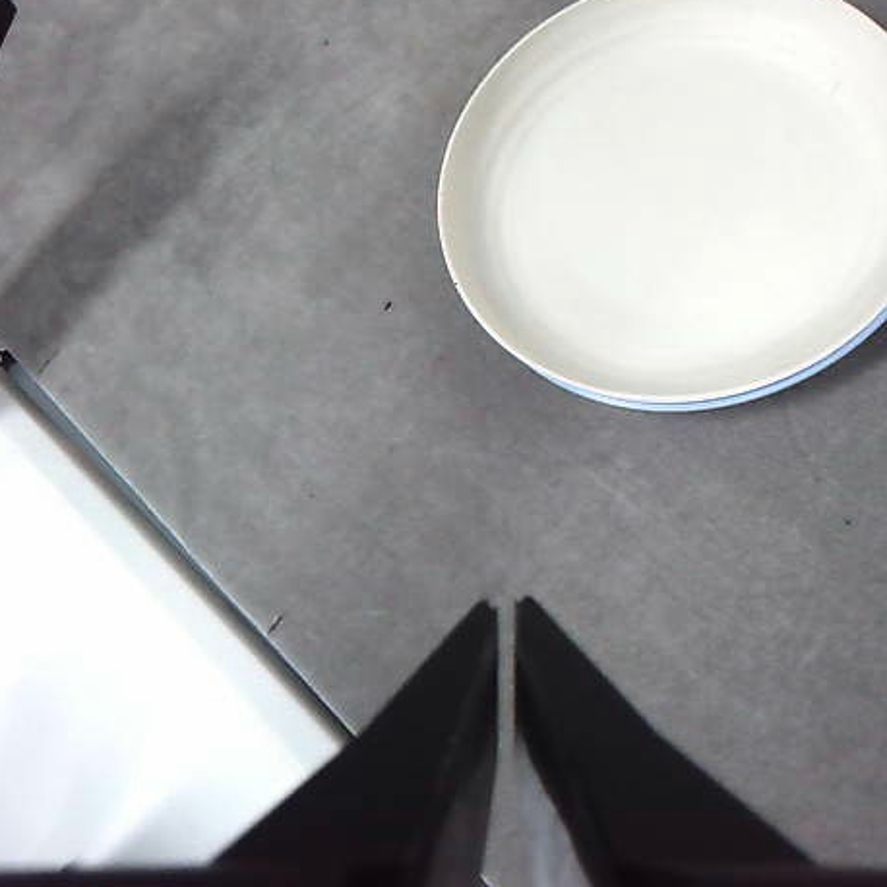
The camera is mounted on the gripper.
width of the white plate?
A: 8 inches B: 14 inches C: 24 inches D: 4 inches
A: 8 inches
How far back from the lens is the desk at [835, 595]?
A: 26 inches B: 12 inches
B: 12 inches
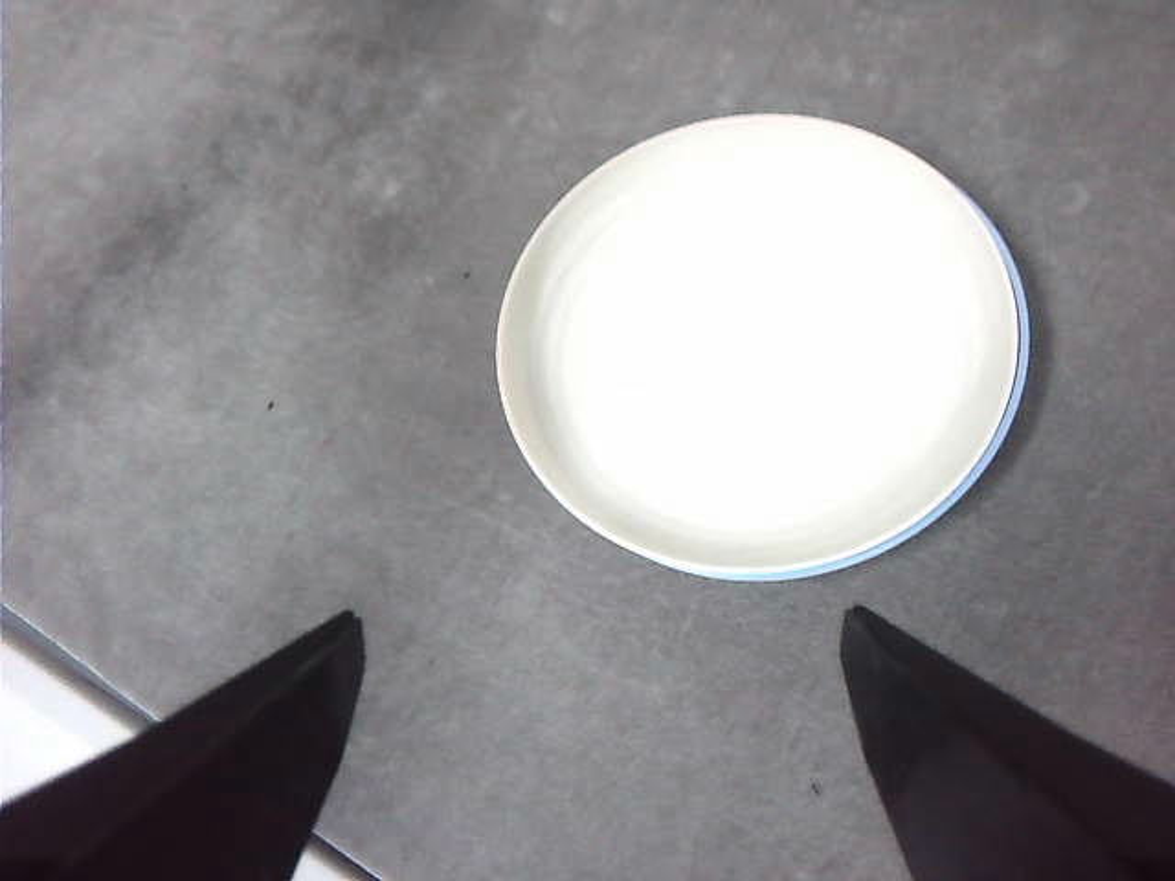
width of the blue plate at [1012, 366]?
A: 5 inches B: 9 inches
B: 9 inches
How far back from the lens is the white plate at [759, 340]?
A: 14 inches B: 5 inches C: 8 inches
A: 14 inches
